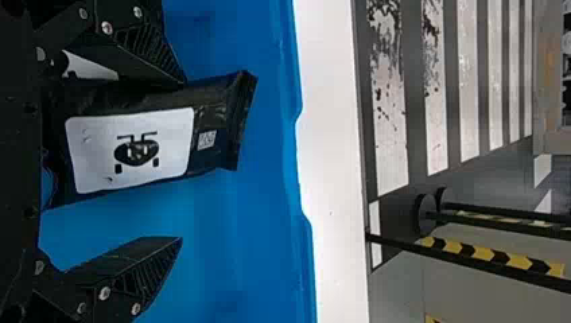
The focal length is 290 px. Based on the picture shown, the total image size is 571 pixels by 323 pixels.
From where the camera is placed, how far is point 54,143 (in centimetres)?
14.6

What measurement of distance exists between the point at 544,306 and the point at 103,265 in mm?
2390

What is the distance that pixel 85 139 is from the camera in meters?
0.153

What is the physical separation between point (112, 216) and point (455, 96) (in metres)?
2.994

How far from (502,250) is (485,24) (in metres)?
2.511

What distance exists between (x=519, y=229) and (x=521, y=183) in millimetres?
3508

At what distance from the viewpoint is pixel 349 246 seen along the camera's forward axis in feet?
1.263

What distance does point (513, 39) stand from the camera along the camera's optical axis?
3951 mm

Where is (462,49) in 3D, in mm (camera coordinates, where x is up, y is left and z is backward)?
(1042, -1649, -2696)

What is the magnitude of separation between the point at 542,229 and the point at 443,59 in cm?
145.2

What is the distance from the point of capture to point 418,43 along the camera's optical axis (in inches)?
83.07

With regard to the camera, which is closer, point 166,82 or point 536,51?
point 166,82

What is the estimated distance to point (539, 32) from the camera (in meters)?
5.007

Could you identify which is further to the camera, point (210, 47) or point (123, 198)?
point (210, 47)

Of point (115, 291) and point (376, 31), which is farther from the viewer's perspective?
point (376, 31)

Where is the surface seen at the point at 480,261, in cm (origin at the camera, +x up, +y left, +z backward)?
(-45.0, -85.9, -127.7)

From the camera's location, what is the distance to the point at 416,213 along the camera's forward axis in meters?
2.162

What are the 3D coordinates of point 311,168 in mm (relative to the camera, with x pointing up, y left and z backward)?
(-10, -30, -337)

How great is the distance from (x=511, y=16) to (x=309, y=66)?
192.60 inches

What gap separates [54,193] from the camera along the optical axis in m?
0.153

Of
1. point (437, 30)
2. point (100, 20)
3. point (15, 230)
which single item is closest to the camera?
point (15, 230)

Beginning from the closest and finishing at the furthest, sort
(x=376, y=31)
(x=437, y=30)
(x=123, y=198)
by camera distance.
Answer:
(x=123, y=198) < (x=376, y=31) < (x=437, y=30)

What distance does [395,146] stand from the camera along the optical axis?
1.936 m
